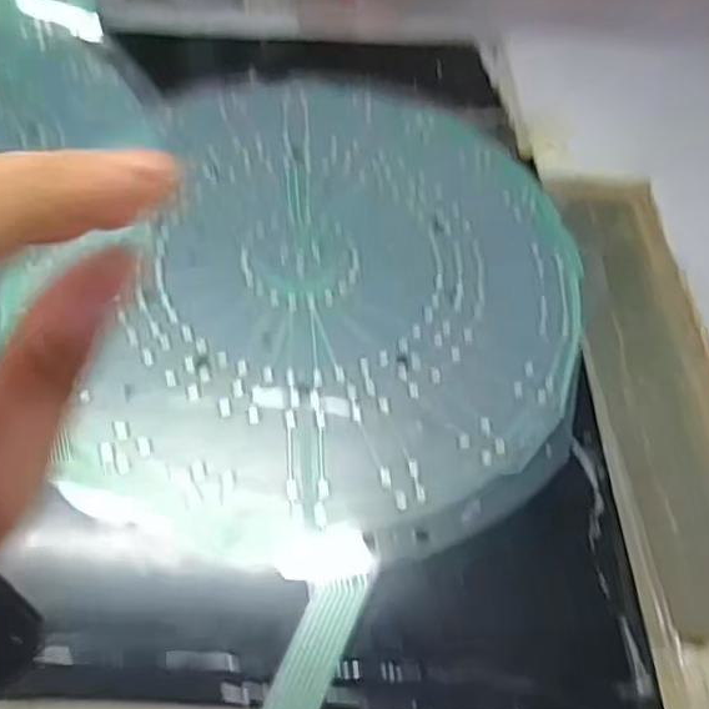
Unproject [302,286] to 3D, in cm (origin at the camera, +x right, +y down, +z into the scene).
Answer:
(-3.1, -4.1, 42.1)

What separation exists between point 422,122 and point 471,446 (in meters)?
0.259

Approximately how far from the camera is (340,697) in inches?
12.11

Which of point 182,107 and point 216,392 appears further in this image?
point 182,107

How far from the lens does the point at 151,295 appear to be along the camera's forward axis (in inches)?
16.00

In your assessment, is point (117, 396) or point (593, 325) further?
point (593, 325)

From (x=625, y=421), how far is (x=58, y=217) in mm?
338

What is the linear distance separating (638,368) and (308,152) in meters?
0.254

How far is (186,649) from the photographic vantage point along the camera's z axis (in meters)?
0.305

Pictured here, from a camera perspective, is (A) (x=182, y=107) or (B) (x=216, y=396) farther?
(A) (x=182, y=107)

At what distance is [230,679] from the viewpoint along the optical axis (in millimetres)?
302

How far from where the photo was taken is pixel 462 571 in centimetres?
34.0

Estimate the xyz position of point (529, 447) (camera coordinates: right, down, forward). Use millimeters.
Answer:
(90, 47, 374)

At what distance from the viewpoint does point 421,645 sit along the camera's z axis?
323 mm

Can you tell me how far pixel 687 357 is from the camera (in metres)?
0.422

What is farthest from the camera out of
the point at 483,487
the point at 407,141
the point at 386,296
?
the point at 407,141

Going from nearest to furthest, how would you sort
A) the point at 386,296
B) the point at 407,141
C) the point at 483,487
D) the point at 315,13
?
the point at 483,487 → the point at 386,296 → the point at 407,141 → the point at 315,13

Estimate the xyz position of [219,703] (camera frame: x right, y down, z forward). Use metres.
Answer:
(-0.056, 0.144, 0.299)

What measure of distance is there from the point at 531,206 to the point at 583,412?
0.153 meters

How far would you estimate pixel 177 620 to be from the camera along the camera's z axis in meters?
0.311

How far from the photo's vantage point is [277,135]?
491 mm

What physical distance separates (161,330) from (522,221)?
0.242 meters

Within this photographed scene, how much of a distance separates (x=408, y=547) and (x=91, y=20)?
457 millimetres
